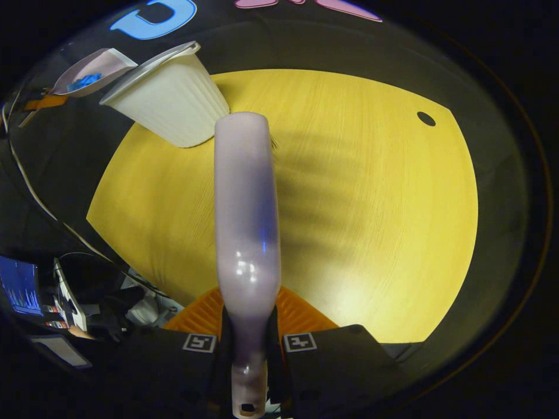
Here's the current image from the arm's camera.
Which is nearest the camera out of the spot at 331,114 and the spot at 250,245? the spot at 250,245
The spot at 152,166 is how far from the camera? 37.3 centimetres
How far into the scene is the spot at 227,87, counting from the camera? 38.6 centimetres
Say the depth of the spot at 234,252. 9.5 centimetres
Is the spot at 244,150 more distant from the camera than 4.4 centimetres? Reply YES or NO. YES
